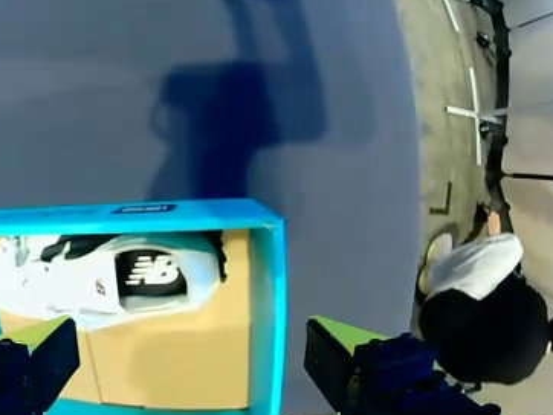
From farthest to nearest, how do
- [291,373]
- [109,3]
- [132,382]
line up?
[291,373] → [132,382] → [109,3]

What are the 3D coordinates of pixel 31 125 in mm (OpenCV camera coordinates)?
(-290, -101, 299)

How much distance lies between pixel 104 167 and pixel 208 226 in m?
0.189

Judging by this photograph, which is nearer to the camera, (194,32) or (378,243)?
(194,32)

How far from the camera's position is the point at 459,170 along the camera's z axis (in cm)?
132.7

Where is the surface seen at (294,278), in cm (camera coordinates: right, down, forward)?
(2.3, 8.6, 38.9)

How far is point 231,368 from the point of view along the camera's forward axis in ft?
1.250

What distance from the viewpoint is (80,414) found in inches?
12.66

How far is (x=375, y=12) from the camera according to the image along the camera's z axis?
377 millimetres

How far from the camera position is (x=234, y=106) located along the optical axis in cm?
35.0

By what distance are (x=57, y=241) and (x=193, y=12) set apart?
306mm

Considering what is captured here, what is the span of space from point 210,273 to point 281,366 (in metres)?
0.102

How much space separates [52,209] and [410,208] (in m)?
0.440

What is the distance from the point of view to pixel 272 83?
357 mm

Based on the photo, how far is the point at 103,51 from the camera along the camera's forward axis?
309 mm

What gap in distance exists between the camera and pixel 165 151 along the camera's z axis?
34.0 centimetres

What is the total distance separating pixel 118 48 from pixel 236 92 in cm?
15.1

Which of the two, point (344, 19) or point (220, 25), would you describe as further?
point (344, 19)

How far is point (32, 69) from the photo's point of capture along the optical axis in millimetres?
290

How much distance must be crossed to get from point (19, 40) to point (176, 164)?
11.08 inches

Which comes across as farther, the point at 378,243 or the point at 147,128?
the point at 378,243

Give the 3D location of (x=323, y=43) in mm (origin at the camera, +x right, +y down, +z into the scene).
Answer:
(68, -200, 365)

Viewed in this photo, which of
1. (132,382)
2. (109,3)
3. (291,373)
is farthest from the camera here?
(291,373)
